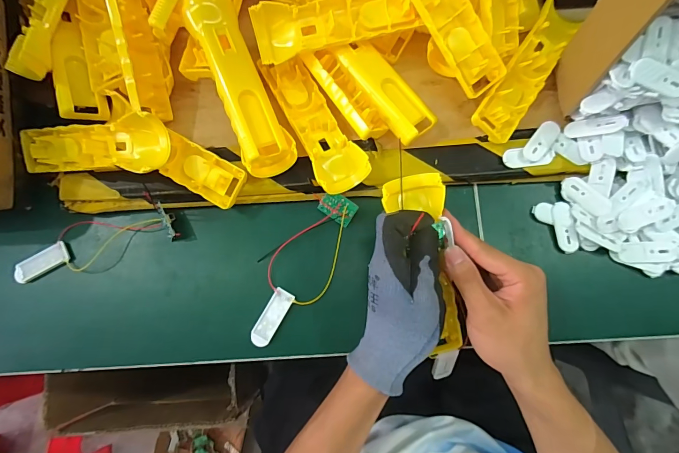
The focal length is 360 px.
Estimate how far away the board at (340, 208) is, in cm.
35.6
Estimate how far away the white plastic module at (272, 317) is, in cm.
35.0
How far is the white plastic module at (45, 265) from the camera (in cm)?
36.2
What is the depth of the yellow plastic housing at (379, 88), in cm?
35.5
